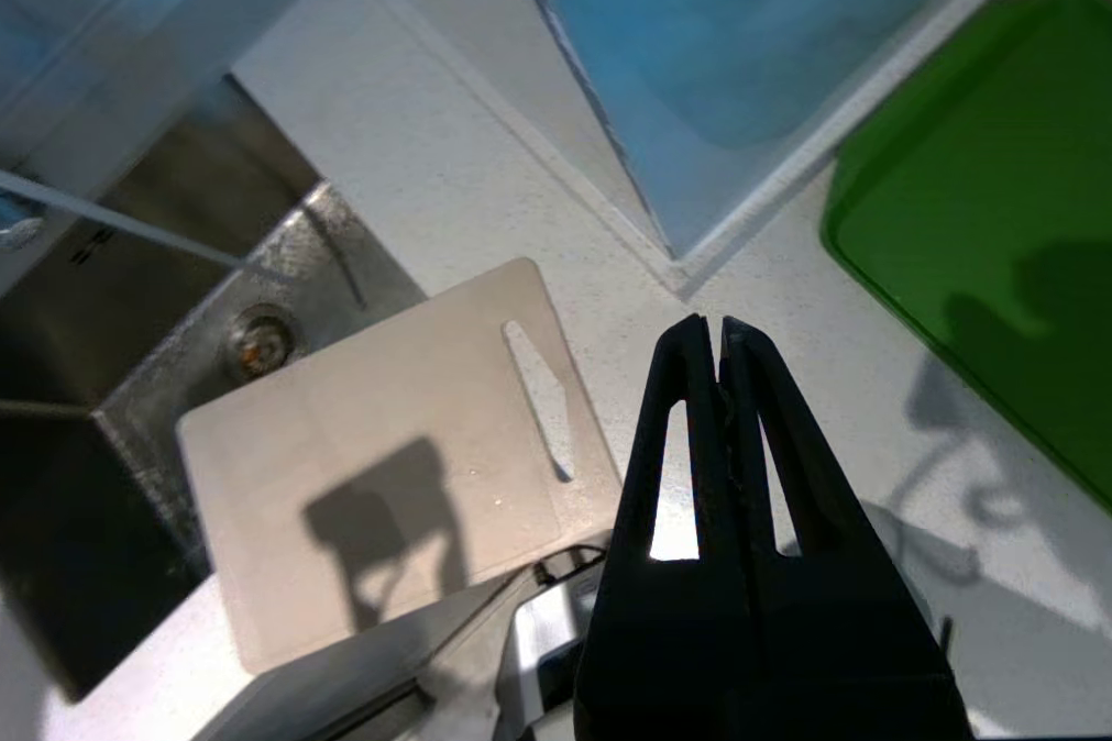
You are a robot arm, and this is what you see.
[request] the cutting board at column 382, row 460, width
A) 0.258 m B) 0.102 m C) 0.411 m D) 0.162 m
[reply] A) 0.258 m
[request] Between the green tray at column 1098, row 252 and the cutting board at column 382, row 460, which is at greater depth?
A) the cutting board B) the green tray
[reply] A) the cutting board
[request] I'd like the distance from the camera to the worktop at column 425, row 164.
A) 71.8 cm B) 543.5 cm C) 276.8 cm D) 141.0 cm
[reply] A) 71.8 cm
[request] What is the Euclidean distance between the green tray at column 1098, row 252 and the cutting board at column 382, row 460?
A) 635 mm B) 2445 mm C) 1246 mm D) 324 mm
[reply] A) 635 mm
